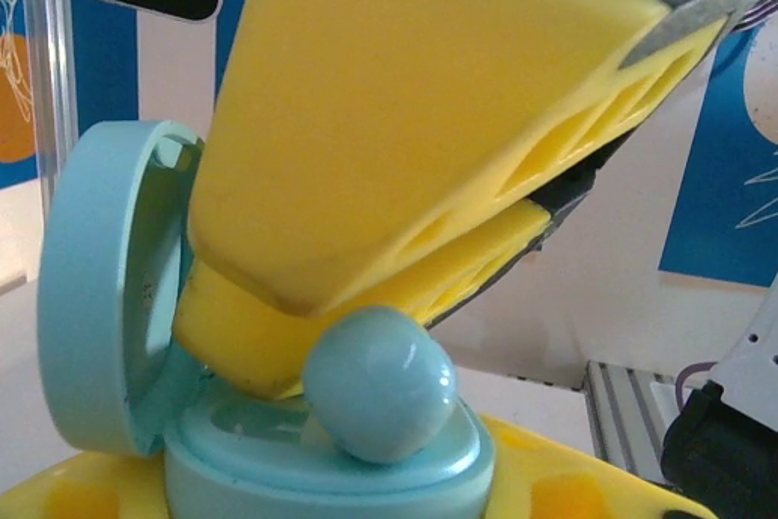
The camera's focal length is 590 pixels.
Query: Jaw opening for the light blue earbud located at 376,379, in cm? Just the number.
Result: 1.6
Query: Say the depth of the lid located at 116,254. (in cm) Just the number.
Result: 6.0
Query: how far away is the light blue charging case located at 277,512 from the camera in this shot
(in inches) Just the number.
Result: 2.4
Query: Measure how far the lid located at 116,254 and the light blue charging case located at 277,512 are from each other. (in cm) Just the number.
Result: 3.1
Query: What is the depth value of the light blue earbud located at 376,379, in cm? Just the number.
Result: 6.1
